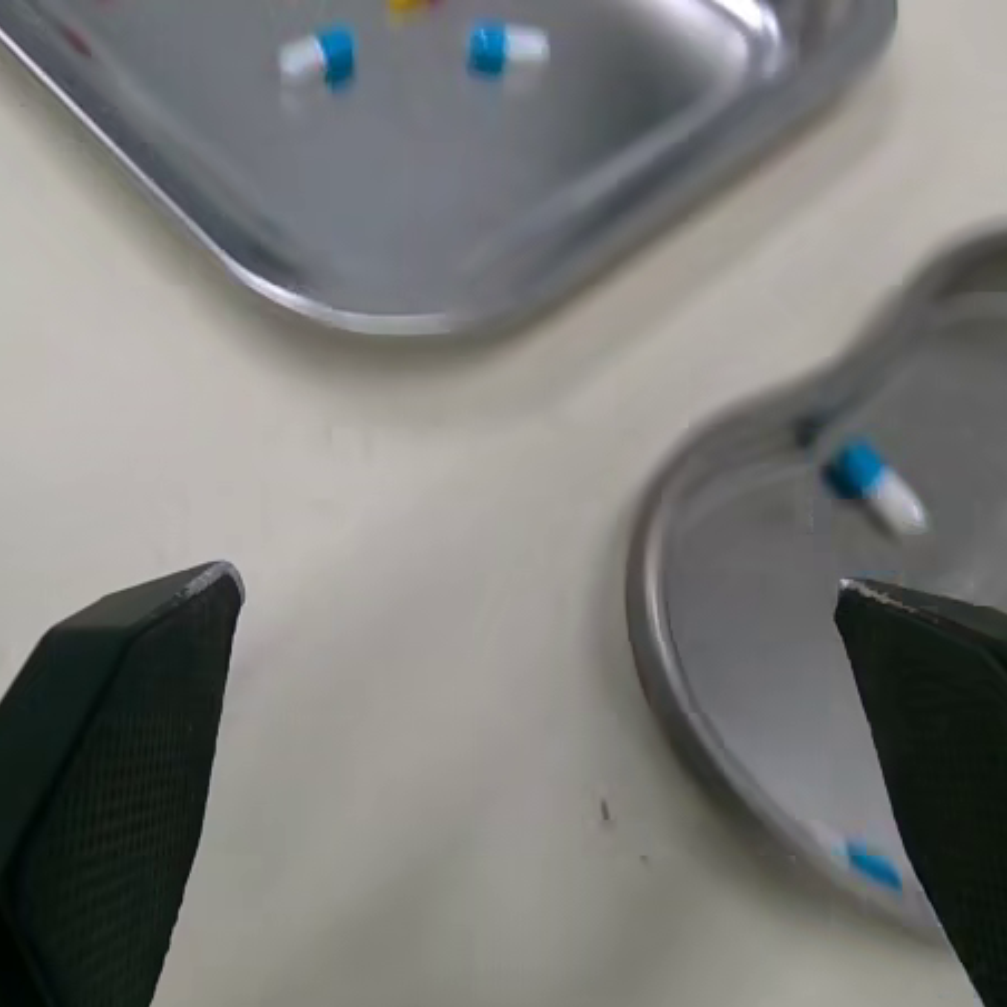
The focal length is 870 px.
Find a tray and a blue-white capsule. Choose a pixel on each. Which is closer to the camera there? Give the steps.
Tray: pixel (426, 199), depth ≈ 21.2 cm
Blue-white capsule: pixel (858, 473), depth ≈ 17.8 cm
Comparison: 17.8 < 21.2
Closer to the camera: blue-white capsule
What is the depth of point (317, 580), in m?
0.168
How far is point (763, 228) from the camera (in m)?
0.216
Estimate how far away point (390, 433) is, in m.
0.182
